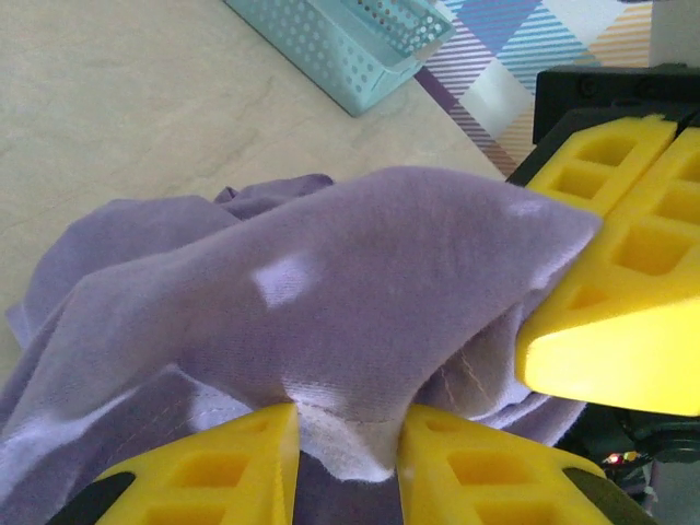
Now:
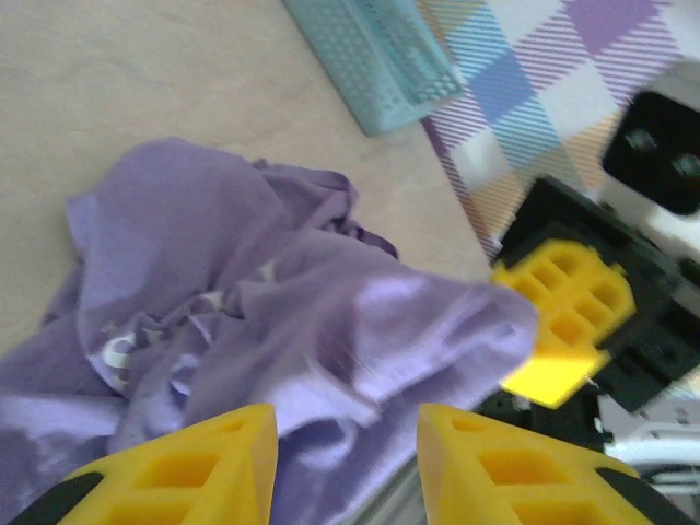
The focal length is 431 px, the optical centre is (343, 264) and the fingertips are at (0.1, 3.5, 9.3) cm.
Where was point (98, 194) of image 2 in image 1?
[26, 299]
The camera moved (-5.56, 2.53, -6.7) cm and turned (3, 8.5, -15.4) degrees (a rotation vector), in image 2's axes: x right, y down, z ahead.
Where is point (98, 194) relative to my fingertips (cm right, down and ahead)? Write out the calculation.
Match in image 1: (26, 299)
Lens distortion: small
With the camera's turn undone = (26, 299) rotated by (-3, -8.5, 15.4) degrees = (-86, 221)
Shift in x = -86 - 98 = -184 px
Pixels from centre = -86 - 343 = -429 px
Depth = (focal length * move right - pixels from centre * move ahead) / shift = (431 * (-5.56) - (-429) * (-6.7)) / (-184) = (-2396.36 - 2874.3) / (-184) = -5270.66 / (-184) = 28.6 cm
Right of the camera ~ -16.4 cm
Down from the camera ~ -4.7 cm
From the fingertips = (right, down, depth) - fingertips = (-16.4, -4.7, 28.6) - (0.1, 3.5, 9.3) = (-16.5, -8.2, 19.3) cm
Between the fingers? no
